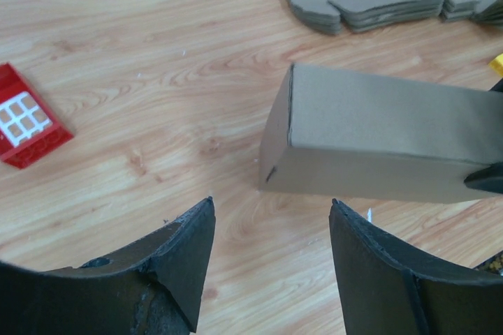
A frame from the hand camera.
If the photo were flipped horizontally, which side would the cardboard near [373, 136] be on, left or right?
Left
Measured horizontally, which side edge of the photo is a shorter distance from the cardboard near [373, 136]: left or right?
Right
